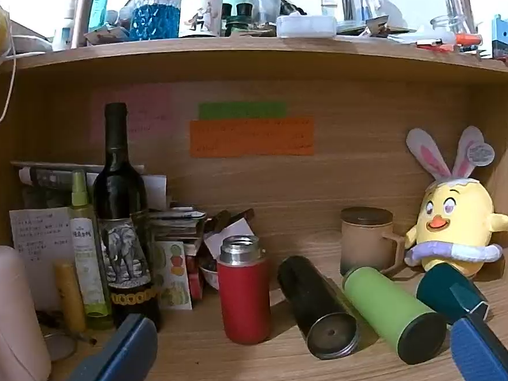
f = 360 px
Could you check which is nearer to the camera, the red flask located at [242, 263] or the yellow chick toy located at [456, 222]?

the red flask

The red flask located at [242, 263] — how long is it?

5.3 inches

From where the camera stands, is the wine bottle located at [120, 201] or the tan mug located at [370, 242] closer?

the wine bottle

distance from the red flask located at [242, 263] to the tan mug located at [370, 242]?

9.7 inches

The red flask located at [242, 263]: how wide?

2.3 inches

